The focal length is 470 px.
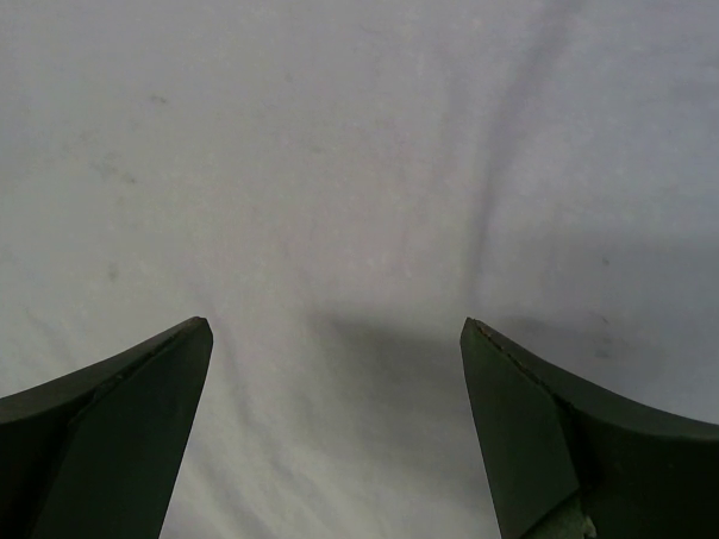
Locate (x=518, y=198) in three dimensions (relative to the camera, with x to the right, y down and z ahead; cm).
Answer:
(6.3, -2.8, 18.6)

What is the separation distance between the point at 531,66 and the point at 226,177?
0.474 feet

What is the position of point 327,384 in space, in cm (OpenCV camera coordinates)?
(-1.6, 5.7, 22.9)

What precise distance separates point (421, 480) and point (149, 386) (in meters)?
0.157

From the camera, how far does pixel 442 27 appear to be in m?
0.186

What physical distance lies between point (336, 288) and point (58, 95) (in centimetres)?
19.4

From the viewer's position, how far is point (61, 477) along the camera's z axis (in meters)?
0.073

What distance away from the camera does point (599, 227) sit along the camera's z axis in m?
0.177

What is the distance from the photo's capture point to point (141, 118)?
242mm

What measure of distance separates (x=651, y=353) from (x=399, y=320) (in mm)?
100

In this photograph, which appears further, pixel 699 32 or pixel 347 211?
pixel 347 211

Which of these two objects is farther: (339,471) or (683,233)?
(339,471)

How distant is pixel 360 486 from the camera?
9.13 inches

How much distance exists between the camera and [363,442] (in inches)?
8.94

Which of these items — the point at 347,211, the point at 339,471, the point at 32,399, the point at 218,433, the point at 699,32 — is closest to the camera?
the point at 32,399

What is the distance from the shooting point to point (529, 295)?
0.190 m

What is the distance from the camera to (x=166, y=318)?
0.258 m

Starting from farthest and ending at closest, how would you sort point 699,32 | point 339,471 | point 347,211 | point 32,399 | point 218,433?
point 218,433 > point 339,471 > point 347,211 > point 699,32 > point 32,399

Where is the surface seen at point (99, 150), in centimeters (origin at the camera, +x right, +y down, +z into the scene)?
(-14.4, -6.6, 25.5)

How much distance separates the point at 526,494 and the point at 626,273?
0.376 feet

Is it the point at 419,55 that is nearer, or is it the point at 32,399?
the point at 32,399

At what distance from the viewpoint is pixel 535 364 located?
104mm

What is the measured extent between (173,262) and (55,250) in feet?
0.296
